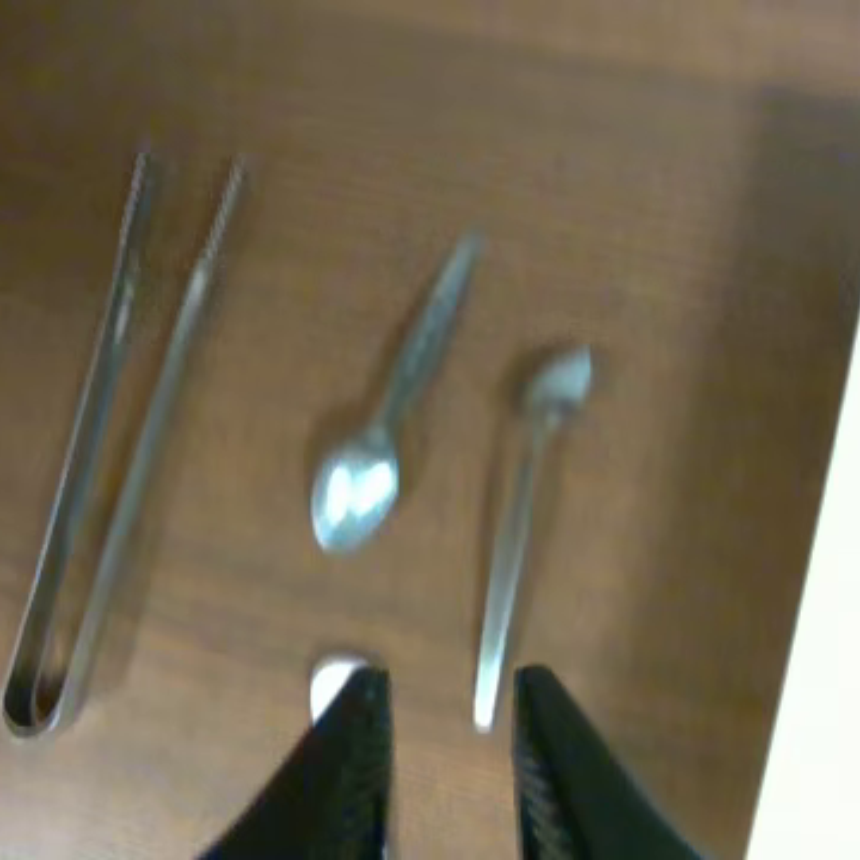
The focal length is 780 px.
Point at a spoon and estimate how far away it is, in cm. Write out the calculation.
Pixel: (357, 469)
Endpoints: (325, 547), (479, 240)
Apparent size = √((479 − 325)² + (547 − 240)²) = 343 px
True size ≈ 13.3 cm
Distance = focal length × true size / apparent size = 780 × 13.3 / 343 = 30.2 cm
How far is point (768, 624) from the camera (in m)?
0.265
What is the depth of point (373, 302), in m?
0.305
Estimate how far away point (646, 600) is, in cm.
27.0
